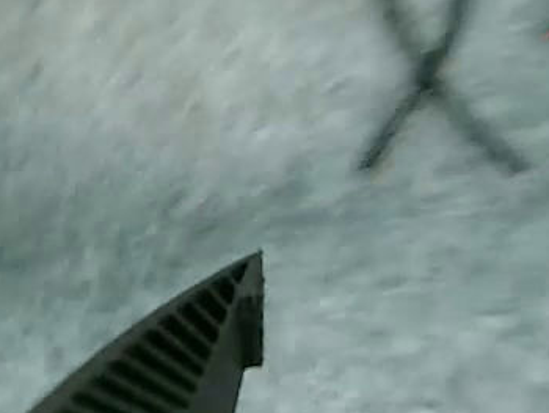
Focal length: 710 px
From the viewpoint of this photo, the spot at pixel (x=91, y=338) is twenty-one centimetres away.
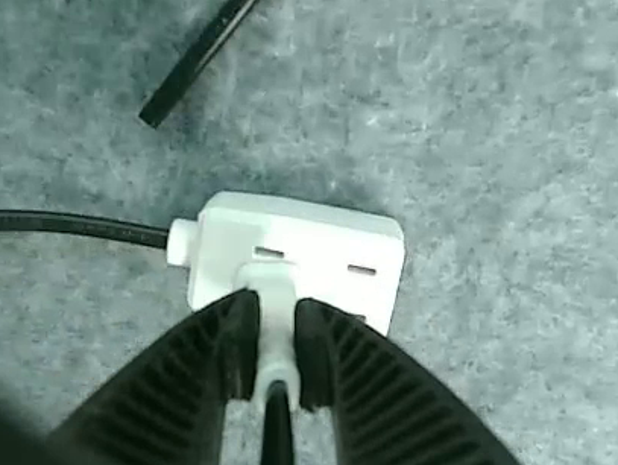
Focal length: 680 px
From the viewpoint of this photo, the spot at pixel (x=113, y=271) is eighteen centimetres away.
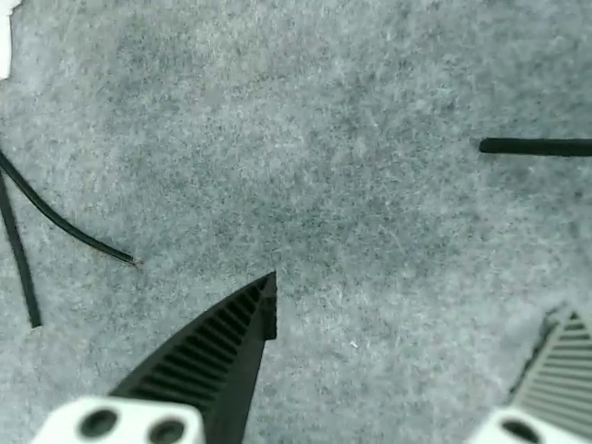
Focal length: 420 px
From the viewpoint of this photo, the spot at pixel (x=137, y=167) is twenty centimetres away.
